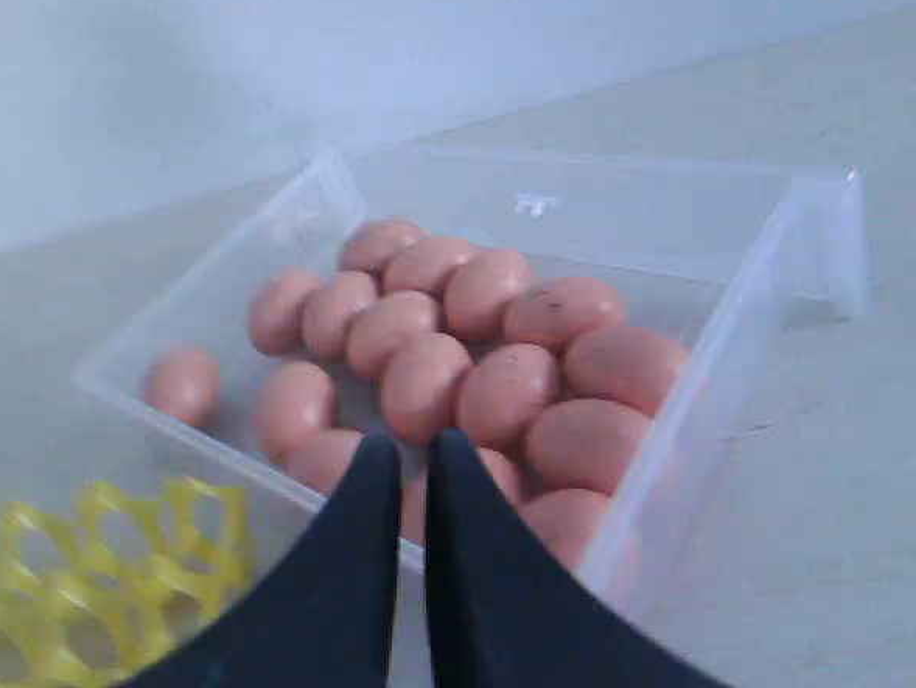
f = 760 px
| hand lateral shift for the eggs located at (426, 385) | Right: 8 millimetres |
| Cam-frame fingertip up/down to face the tray located at (78, 572) | Down |
| the tray located at (78, 572) lateral displacement from the jaws | Left: 151 millimetres |
| gripper advance needed to reach the tray located at (78, 572) | 185 millimetres |
| the eggs located at (426, 385) forward distance from tips along the approach axis | 215 millimetres |
